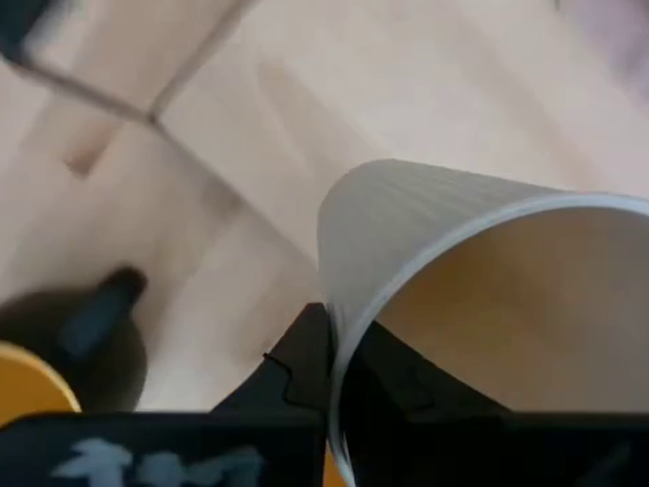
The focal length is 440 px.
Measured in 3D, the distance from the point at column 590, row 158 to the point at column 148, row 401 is 331 mm.
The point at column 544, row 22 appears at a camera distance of 253 mm.
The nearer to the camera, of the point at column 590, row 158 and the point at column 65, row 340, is the point at column 65, row 340.
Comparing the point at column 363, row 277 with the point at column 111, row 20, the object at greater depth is the point at column 111, row 20.
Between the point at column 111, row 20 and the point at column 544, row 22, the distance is 255 mm.
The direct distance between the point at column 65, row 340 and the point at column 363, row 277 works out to 180 mm.
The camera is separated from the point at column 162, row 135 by 277 mm.
